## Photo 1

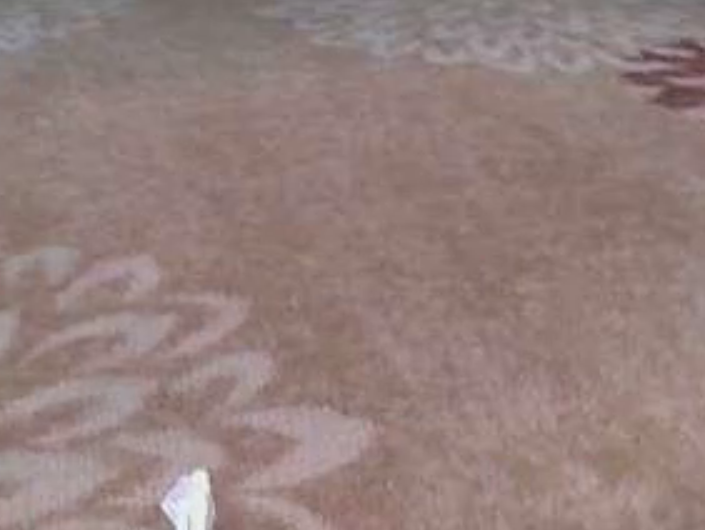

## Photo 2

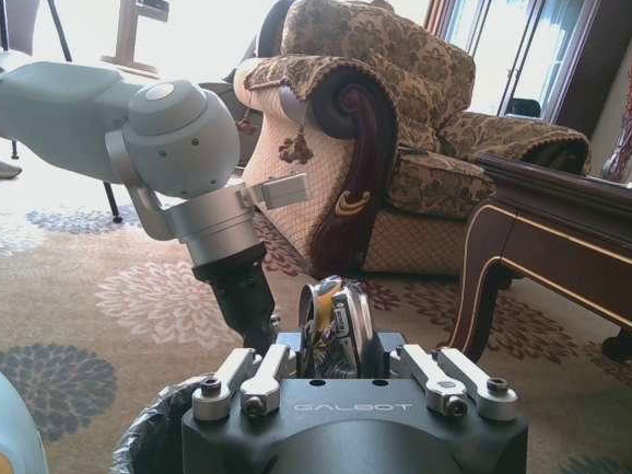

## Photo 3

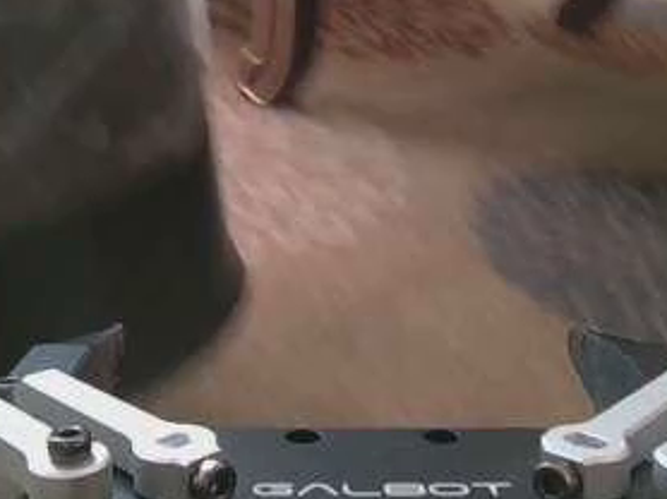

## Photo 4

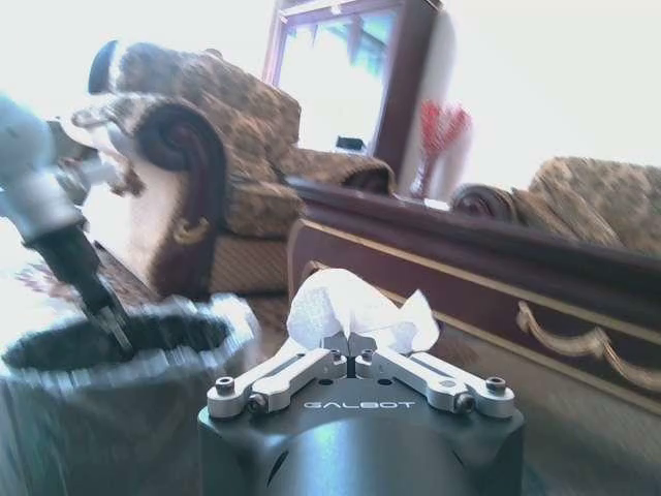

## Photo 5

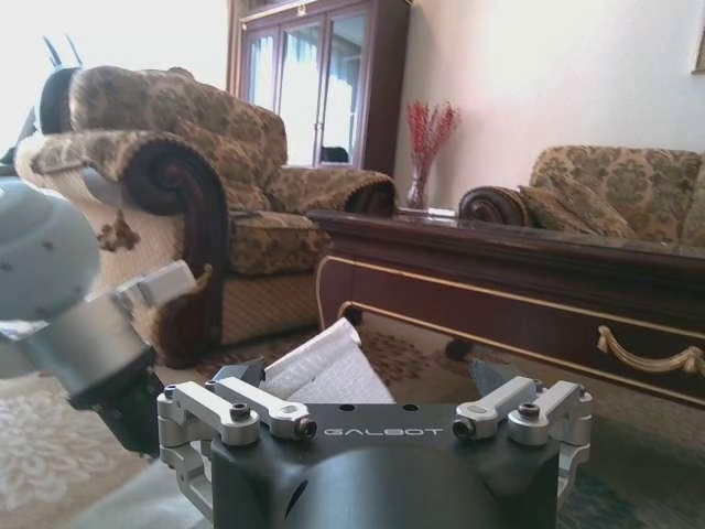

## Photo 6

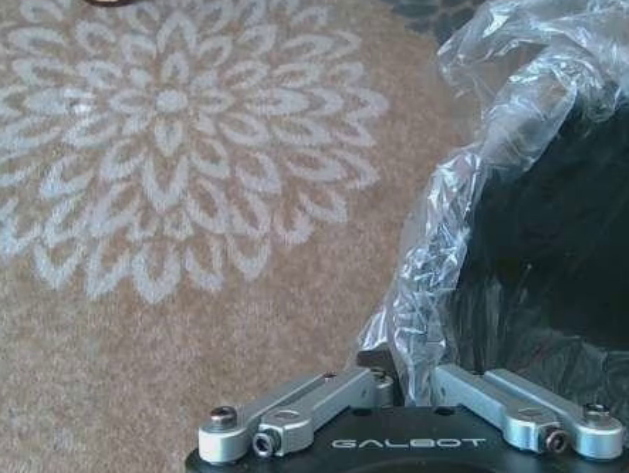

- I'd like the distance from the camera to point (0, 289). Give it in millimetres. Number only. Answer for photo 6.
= 492
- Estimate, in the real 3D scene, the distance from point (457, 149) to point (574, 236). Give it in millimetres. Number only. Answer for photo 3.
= 200
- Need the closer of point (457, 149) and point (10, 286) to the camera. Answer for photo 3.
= point (10, 286)
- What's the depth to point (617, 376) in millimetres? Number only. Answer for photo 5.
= 657
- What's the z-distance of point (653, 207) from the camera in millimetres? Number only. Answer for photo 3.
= 999
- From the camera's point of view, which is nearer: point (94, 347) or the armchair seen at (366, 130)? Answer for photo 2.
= point (94, 347)
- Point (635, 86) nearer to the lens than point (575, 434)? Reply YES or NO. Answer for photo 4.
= NO
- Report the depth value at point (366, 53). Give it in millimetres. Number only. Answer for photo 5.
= 2996
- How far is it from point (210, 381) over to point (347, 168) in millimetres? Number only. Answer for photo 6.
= 246
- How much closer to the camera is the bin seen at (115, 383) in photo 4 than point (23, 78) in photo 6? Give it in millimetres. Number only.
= 306
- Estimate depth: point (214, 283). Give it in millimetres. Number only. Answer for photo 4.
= 1445
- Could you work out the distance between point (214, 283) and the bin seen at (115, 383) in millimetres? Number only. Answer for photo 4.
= 1181
